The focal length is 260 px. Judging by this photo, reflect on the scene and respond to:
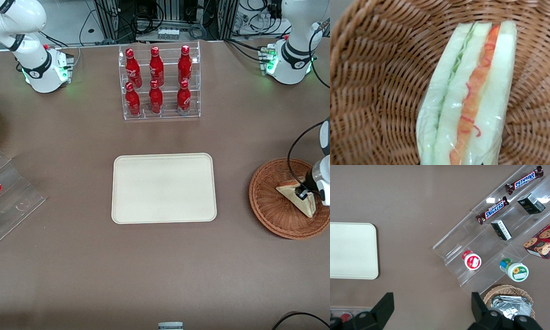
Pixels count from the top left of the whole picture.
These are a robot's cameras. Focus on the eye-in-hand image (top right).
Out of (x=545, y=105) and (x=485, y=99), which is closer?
(x=485, y=99)

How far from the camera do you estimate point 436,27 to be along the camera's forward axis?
0.23 meters

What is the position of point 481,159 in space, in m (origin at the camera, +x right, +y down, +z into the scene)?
(0.023, 0.043, 0.138)

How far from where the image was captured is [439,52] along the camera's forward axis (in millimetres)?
232

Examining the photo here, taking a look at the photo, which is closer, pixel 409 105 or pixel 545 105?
pixel 545 105

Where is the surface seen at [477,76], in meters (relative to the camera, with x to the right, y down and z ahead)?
(0.023, -0.003, 0.160)

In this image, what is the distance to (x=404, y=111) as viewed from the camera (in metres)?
0.25

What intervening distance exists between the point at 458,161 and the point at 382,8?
12.7cm

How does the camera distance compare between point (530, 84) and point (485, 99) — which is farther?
point (530, 84)

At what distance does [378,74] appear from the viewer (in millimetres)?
246

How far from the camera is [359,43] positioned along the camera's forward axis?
214 millimetres

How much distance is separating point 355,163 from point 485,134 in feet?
0.50

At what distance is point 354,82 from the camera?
9.16 inches

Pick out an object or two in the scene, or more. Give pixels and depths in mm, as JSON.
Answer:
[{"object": "sandwich", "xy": [463, 129], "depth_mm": 143}]

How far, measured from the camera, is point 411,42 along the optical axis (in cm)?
23.6

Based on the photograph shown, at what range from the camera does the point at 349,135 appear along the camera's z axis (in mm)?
241

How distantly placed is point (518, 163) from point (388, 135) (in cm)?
13.0

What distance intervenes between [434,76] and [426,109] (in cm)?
2.5
